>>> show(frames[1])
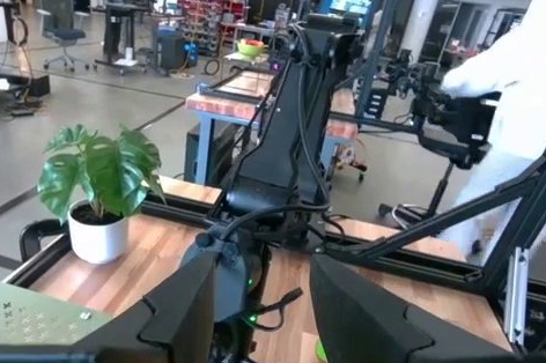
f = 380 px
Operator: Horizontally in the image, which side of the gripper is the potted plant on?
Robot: left
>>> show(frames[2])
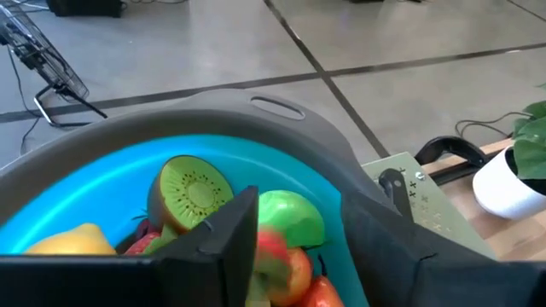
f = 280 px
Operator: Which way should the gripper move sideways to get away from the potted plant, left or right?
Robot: left
